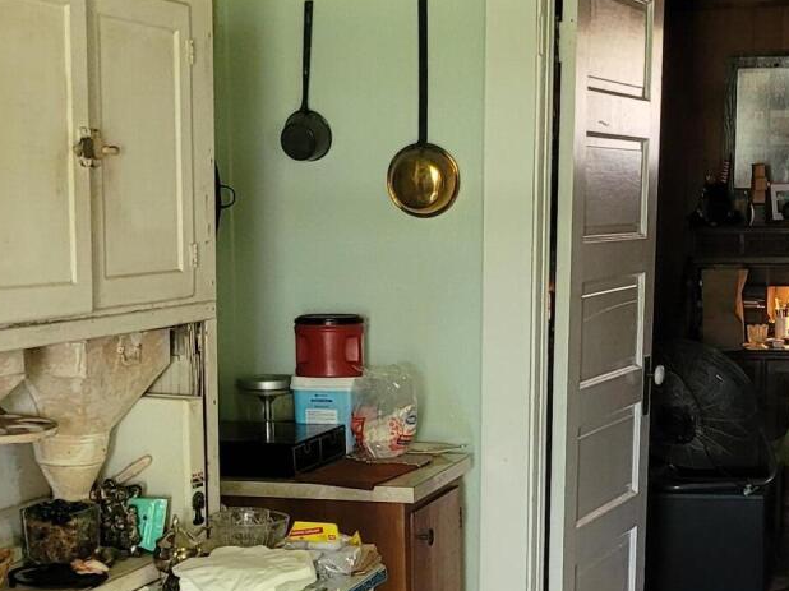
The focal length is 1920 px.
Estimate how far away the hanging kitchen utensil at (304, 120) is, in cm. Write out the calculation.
Endpoints: (305, 1), (305, 163)
Real span ≈ 37.2 cm
Span in pixels = 163 - 1 = 162 px
Distance = focal length * real span / span in pixels = 1920 * 37.2 / 162 = 440.9 cm
